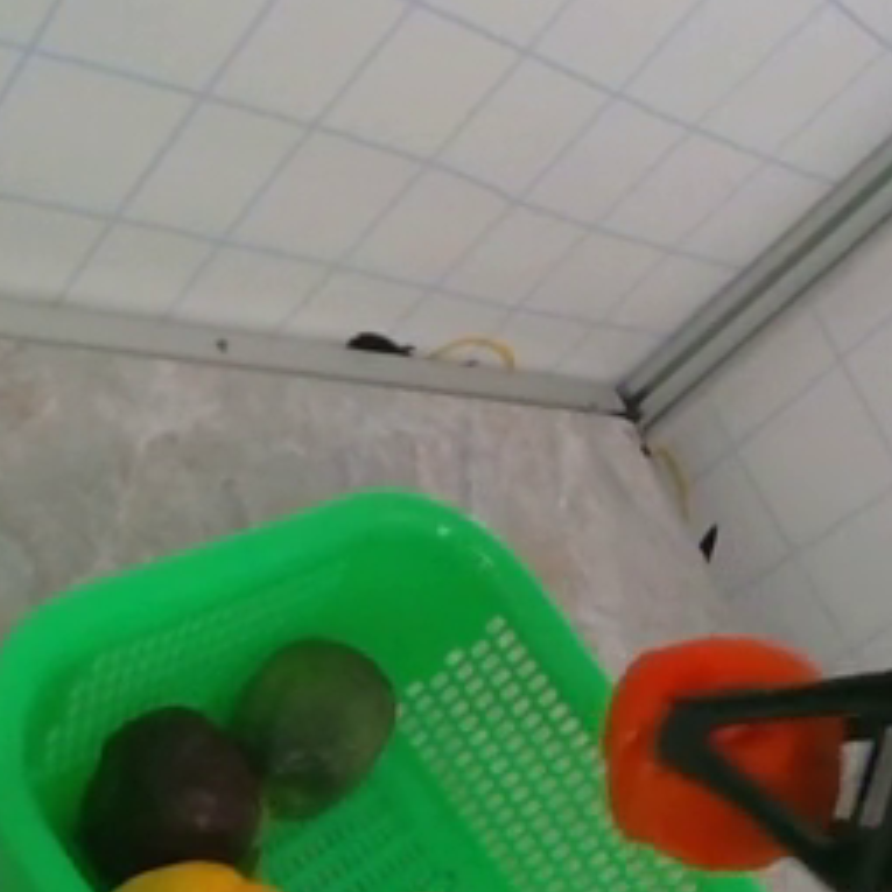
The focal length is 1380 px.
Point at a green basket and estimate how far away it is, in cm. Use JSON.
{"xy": [480, 809], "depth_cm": 57.8}
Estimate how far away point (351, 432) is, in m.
0.711
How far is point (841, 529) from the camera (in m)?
0.894
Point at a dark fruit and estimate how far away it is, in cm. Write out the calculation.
Position in the image: (176, 795)
Endpoints: (81, 805), (257, 782)
Apparent size = √((257 − 81)² + (805 − 782)²) = 177 px
Physical size ≈ 5.9 cm
Depth = focal length × physical size ÷ apparent size = 1380 × 5.9 ÷ 177 = 46.0 cm
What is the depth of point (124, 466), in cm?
59.2
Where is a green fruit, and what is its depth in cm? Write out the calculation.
Position in the image: (316, 715)
Endpoints: (257, 672), (361, 776)
Apparent size = √((361 − 257)² + (776 − 672)²) = 147 px
Physical size ≈ 5.5 cm
Depth = focal length × physical size ÷ apparent size = 1380 × 5.5 ÷ 147 = 51.6 cm
